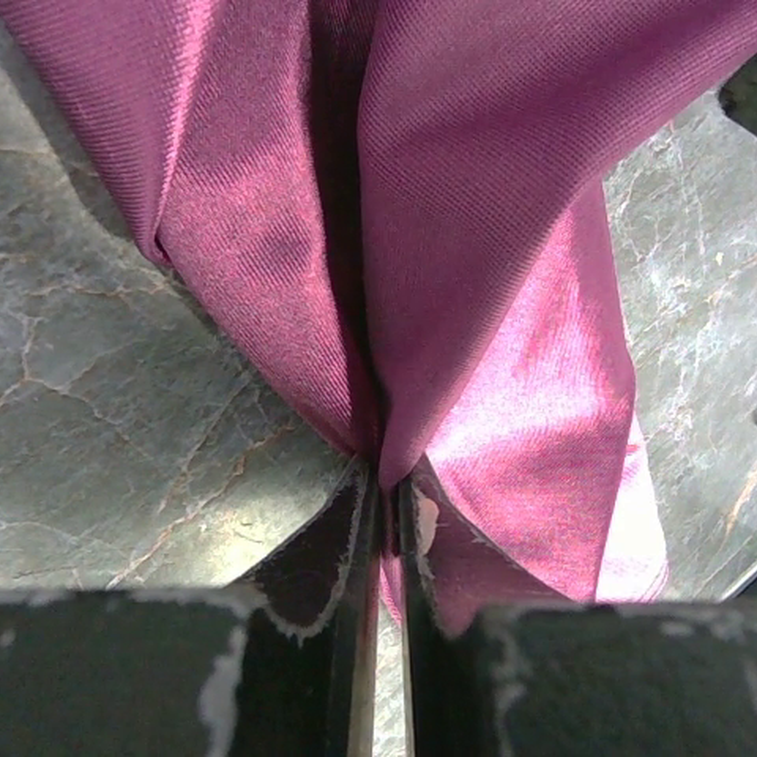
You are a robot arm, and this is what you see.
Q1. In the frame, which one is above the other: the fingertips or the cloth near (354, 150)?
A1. the cloth near (354, 150)

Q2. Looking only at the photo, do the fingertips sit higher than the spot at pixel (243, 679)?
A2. yes

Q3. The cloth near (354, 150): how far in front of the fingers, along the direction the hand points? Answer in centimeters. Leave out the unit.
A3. 1.8

